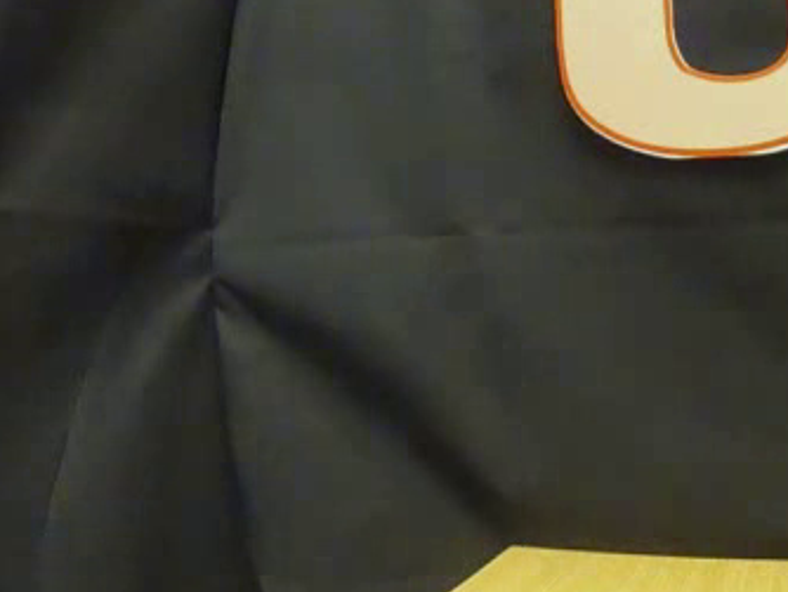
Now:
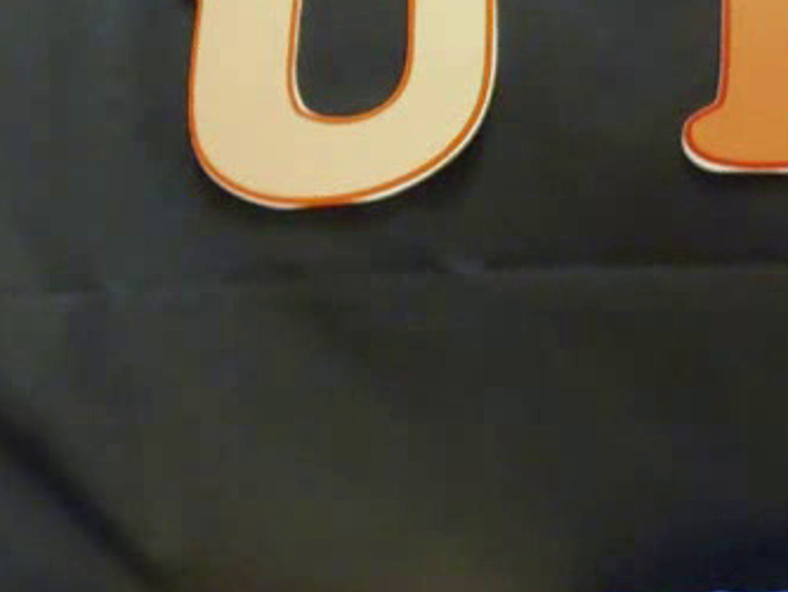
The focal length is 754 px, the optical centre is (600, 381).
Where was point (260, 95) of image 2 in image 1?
[639, 52]
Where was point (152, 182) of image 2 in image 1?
[513, 132]
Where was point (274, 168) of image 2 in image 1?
[660, 121]
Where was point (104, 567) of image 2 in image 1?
[450, 510]
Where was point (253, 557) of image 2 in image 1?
[618, 497]
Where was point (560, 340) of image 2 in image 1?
out of view
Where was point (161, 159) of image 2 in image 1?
[523, 110]
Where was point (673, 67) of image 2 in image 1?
out of view
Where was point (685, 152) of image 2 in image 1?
out of view
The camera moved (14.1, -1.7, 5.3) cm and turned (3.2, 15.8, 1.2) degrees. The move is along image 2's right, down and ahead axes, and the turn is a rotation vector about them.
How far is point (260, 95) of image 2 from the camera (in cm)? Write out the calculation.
Same point in image 1: (639, 52)
Lens distortion: too large to triangulate
Depth ≈ 53.5 cm
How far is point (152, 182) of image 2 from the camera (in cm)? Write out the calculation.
Same point in image 1: (513, 132)
Lens distortion: too large to triangulate
Depth ≈ 53.9 cm
